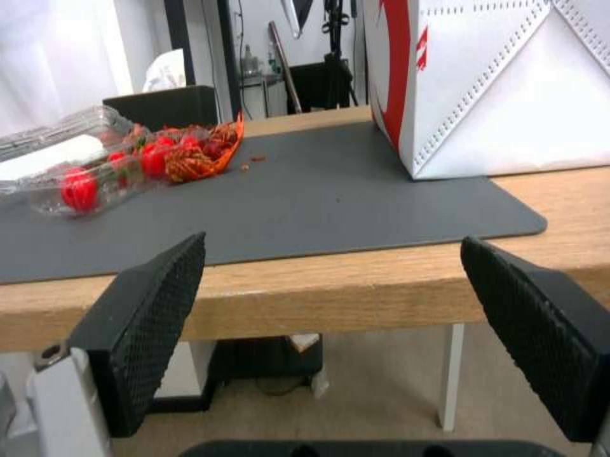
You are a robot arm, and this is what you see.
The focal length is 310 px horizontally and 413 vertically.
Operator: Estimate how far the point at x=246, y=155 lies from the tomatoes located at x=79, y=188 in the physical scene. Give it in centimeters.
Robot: 20.4 cm
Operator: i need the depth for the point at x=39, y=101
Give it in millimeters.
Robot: 815 mm
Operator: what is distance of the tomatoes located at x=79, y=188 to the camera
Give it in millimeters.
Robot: 280 mm
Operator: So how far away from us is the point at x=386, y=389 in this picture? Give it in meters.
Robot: 1.094 m
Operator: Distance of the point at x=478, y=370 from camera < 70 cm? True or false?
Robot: false
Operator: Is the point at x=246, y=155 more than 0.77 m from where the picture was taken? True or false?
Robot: false
